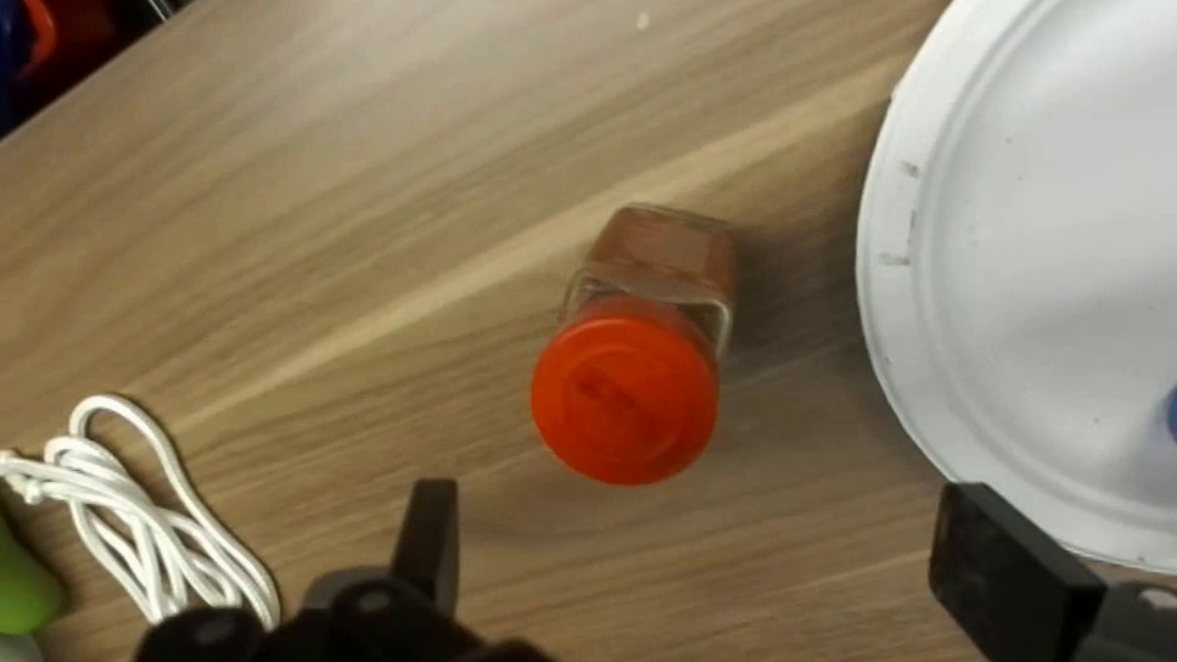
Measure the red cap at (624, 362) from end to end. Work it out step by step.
Real span ~ 4.5 cm
Edges: (624, 297), (624, 483)
Span in pixels = 483 - 297 = 186 px
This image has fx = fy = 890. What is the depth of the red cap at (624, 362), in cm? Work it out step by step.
Depth = focal length * real span / span in pixels = 890 * 4.5 / 186 = 21.5 cm
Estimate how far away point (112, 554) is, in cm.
41.1
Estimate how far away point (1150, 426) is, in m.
0.282
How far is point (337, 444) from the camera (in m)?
0.362
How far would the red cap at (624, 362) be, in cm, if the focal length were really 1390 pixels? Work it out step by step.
Depth = focal length * real span / span in pixels = 1390 * 4.5 / 186 = 33.6 cm
